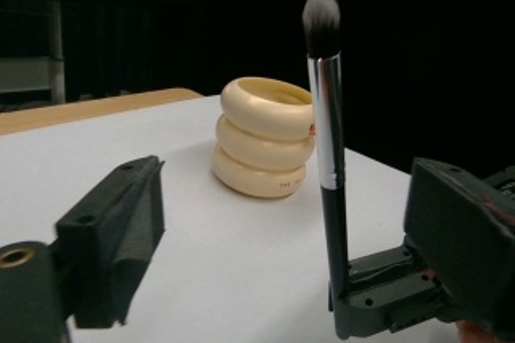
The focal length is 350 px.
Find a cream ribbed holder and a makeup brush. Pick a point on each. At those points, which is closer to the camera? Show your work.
Cream ribbed holder: pixel (264, 148), depth ≈ 31.9 cm
Makeup brush: pixel (321, 13), depth ≈ 7.7 cm
Comparison: 7.7 < 31.9
Closer to the camera: makeup brush
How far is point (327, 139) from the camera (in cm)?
9.4
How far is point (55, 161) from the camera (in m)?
0.34
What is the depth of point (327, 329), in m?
0.23
